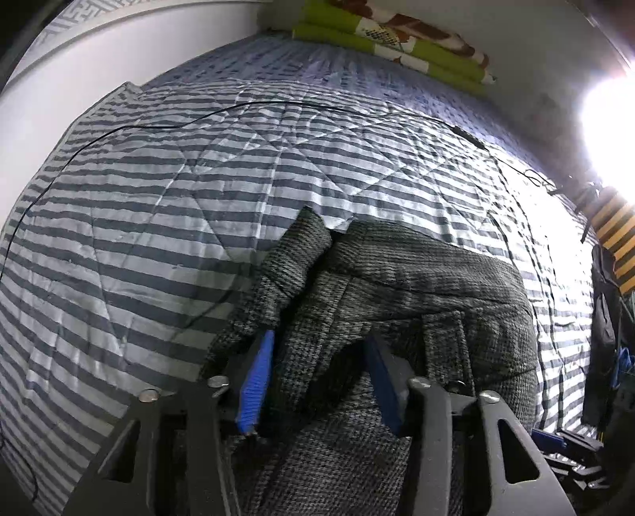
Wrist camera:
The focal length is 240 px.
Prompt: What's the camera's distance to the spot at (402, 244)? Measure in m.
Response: Its depth is about 0.150 meters.

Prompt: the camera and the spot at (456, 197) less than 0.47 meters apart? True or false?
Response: True

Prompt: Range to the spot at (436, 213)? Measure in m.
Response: Approximately 0.216 meters.

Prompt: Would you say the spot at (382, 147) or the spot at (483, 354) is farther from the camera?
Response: That's the spot at (382, 147).

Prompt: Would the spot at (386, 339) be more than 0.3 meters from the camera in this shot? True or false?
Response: False

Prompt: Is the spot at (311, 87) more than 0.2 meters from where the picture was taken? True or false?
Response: True

